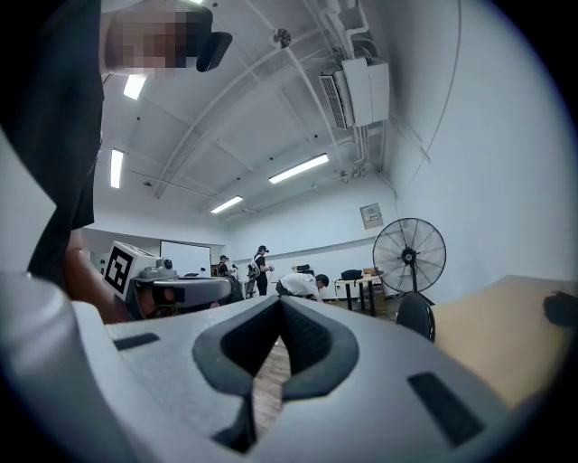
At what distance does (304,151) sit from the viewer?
2.655 meters

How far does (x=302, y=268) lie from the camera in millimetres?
3733

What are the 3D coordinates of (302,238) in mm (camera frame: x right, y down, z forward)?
(623, 204, 3861)

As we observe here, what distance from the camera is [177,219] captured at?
3769 mm

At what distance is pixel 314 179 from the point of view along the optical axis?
135.73 inches

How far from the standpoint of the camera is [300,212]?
13.096 ft

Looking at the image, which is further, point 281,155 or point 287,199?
point 287,199

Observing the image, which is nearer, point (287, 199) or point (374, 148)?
point (374, 148)

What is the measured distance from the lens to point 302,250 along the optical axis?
3870 millimetres

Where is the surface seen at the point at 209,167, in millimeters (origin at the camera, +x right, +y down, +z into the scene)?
(-1703, -1521, 2883)

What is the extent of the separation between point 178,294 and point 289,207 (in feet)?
13.657

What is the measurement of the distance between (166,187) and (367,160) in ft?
17.257

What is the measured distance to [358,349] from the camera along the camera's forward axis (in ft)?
0.170

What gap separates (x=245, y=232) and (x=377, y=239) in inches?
174.70

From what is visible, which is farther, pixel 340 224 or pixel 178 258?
pixel 340 224

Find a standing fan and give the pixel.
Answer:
(409, 255)

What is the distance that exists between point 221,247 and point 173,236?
206.8 centimetres

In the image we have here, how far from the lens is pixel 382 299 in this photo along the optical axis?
7.605ft
